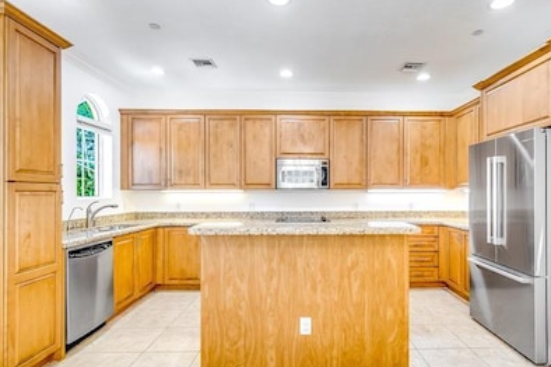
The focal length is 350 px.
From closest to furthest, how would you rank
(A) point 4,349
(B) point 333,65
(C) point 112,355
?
(A) point 4,349 → (C) point 112,355 → (B) point 333,65

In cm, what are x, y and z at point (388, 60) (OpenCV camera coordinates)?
(140, -149, 420)

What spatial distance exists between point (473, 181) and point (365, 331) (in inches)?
81.2

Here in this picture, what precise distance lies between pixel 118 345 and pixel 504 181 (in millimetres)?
3834

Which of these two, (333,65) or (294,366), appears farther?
(333,65)

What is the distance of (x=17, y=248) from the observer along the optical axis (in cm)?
265

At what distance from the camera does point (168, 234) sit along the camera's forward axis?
5.20 m

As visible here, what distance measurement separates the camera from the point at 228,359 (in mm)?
2715

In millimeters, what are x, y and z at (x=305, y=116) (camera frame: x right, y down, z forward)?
(499, -1005, 5377)

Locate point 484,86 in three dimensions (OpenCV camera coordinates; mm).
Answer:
(2235, -1029, 3541)

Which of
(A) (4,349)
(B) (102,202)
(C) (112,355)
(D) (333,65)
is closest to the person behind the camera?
(A) (4,349)

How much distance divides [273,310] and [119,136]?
402cm

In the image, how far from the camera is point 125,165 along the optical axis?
5551 millimetres

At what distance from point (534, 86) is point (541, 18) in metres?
0.80

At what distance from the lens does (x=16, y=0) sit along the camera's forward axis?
3227 millimetres

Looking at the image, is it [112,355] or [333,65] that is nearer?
[112,355]

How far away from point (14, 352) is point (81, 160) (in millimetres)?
2803

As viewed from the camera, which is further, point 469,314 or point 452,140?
point 452,140

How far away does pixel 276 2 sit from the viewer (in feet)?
9.78

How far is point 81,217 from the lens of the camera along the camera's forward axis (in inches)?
182

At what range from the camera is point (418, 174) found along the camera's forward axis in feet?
17.2

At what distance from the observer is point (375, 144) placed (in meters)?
5.32

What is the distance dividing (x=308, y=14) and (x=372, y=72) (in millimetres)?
1771
